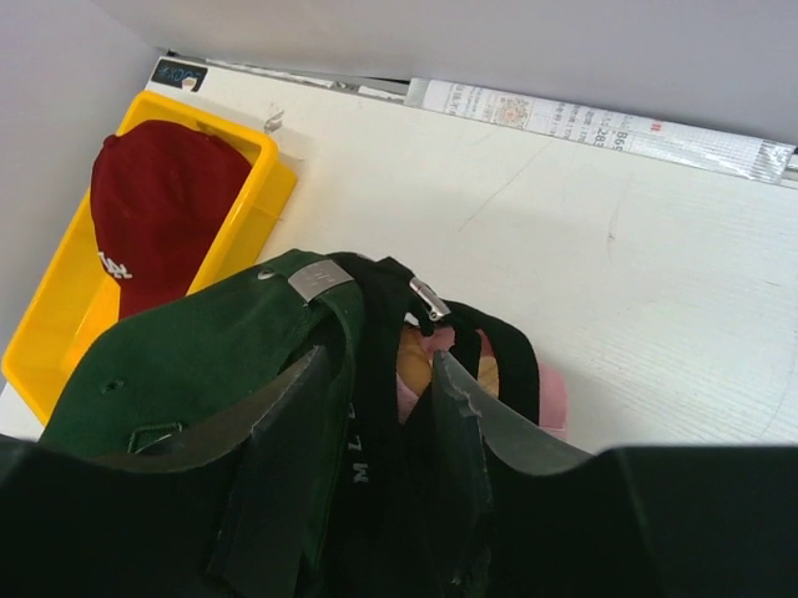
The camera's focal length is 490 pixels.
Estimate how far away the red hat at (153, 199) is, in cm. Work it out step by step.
Physical size ~ 17.0 cm
Opposite edges: (114, 277), (190, 130)
Size in the image = sqrt((190 - 114)**2 + (277 - 130)**2) = 165 px
Distance from the camera = focal length * physical size / size in the image = 490 * 17.0 / 165 = 50.5 cm
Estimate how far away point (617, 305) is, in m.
0.350
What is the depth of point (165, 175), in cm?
47.7
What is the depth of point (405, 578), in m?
0.150
